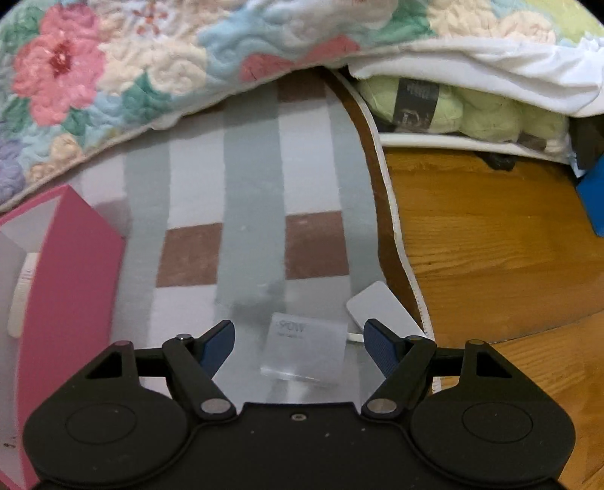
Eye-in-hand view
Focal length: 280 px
Could you estimate how far the point at (182, 92) is from the camera?
From where the picture was taken, the point at (182, 92) is about 20.0 cm away.
Need the camera-distance difference: the point at (104, 122) minus the point at (137, 53).
The point at (104, 122) sits deeper in the scene than the point at (137, 53), by 5.1 cm.
How far away from the viewer does the point at (502, 288) sit?
The distance from the camera to the point at (502, 288) is 22.0 cm.
i need the depth for the point at (141, 336)
The distance between the lens and the point at (141, 336) is 23.5 cm.
Can you tell if the point at (411, 331) is more than 30 cm away from the camera? Yes or no?
No
What depth would a depth sensor at the camera report for the point at (262, 325)?
The point at (262, 325) lies at roughly 23.1 cm from the camera.
